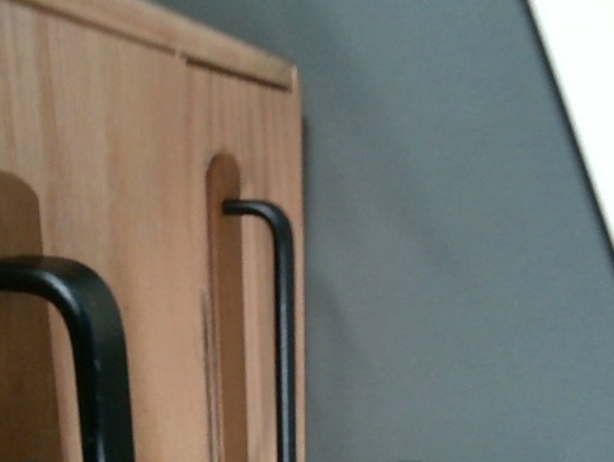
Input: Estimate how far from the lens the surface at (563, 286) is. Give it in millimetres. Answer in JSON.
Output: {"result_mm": 361}
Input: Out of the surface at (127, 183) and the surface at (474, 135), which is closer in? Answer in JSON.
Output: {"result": "surface at (127, 183)"}
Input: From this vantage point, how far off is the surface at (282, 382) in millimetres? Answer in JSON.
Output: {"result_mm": 266}
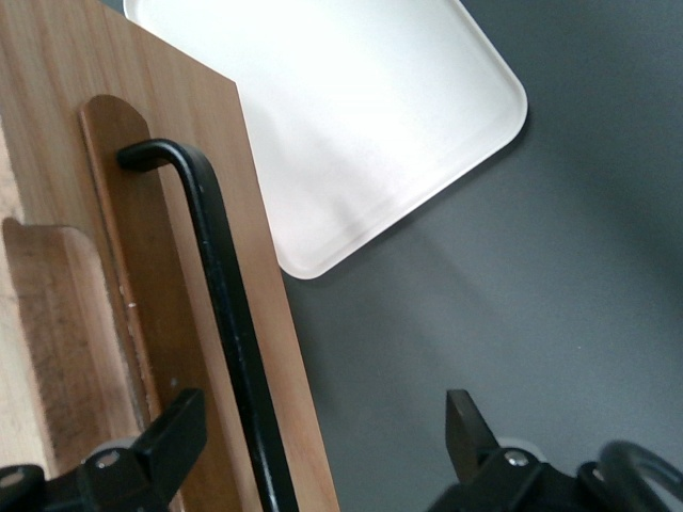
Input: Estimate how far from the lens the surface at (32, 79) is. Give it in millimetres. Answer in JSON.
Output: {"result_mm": 139}
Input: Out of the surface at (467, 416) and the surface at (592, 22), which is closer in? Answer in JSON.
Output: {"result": "surface at (467, 416)"}
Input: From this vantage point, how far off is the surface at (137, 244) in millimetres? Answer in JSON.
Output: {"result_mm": 157}
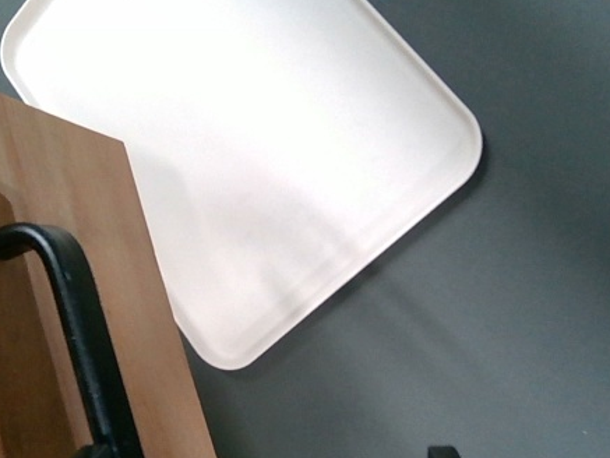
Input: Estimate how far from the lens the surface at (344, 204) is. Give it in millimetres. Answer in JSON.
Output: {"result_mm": 407}
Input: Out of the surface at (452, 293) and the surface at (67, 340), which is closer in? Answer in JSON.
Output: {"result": "surface at (67, 340)"}
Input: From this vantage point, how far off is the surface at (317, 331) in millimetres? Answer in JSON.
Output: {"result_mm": 408}
